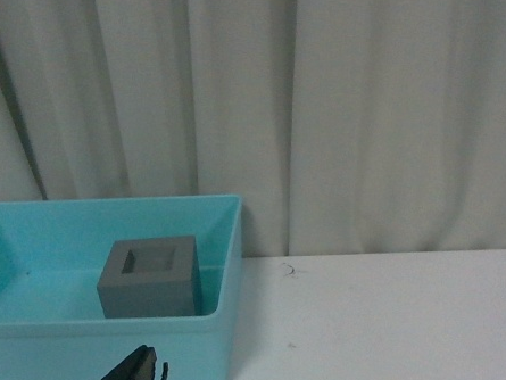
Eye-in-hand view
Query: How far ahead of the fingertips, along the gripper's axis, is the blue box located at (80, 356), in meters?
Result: Something like 0.205 meters.
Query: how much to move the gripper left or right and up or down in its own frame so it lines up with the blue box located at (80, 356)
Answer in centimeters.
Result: Go 18.0 centimeters to the left and 19.8 centimeters down.
